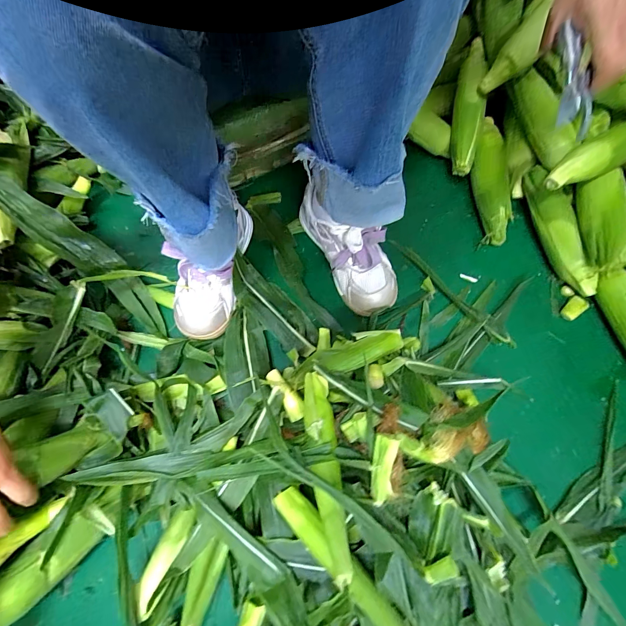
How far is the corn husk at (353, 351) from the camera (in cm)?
44.8
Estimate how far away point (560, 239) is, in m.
0.525
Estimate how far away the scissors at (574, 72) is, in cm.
34.7
